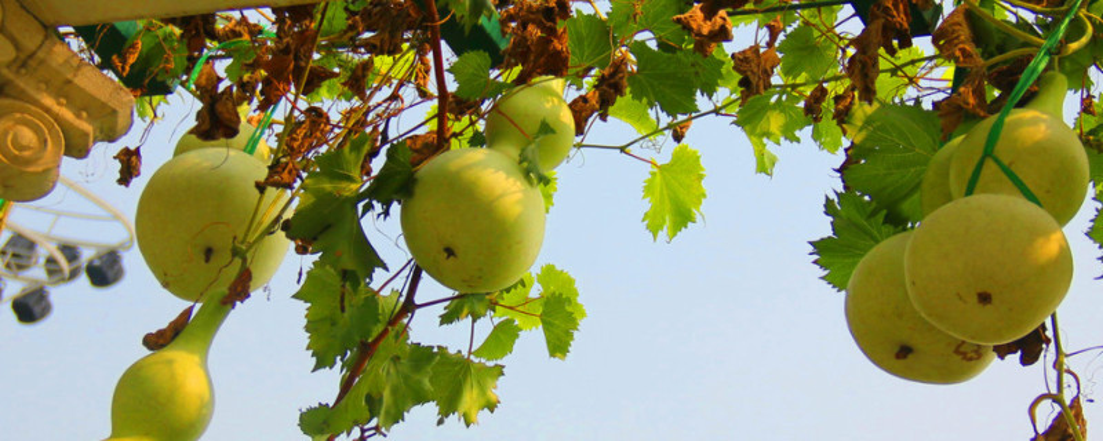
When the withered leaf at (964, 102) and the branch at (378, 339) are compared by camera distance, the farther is the branch.
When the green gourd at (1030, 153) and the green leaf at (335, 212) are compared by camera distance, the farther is the green leaf.
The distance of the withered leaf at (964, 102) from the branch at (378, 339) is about 0.8m.
